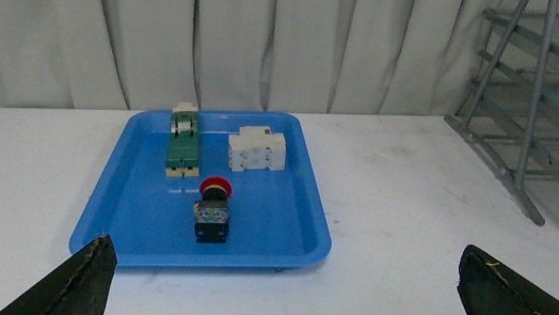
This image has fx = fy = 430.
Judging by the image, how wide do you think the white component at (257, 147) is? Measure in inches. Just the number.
3

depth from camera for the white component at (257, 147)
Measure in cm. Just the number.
58

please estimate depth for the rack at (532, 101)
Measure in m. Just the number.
0.50

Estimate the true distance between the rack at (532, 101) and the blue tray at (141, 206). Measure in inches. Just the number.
19

